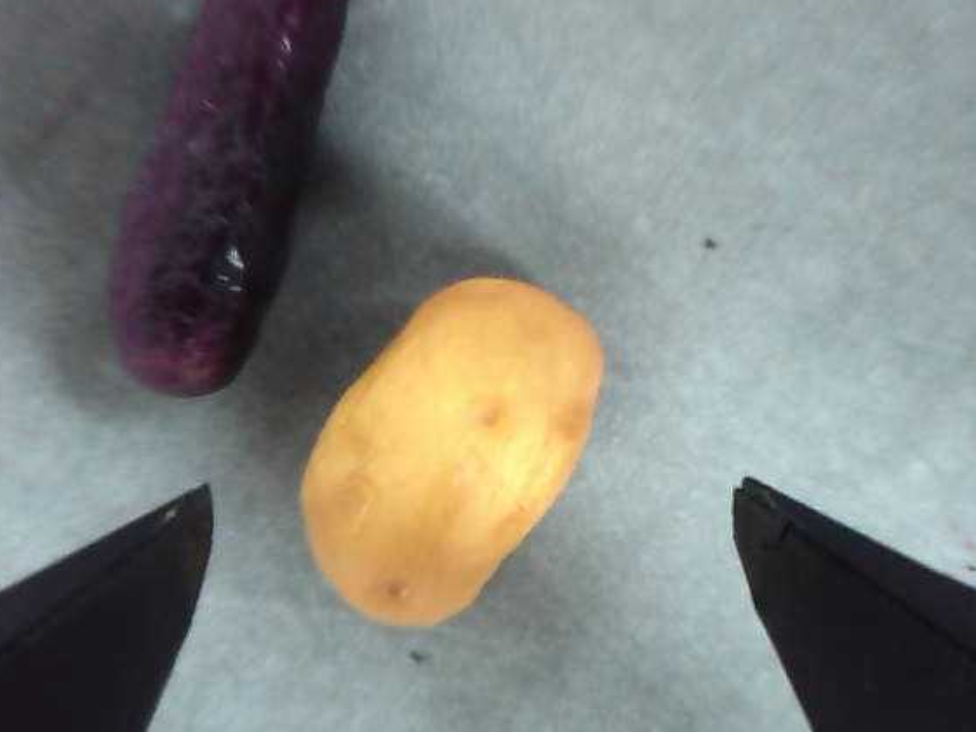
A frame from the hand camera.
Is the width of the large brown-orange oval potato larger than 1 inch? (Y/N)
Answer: Y.
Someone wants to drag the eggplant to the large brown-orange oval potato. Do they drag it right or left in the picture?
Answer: Right.
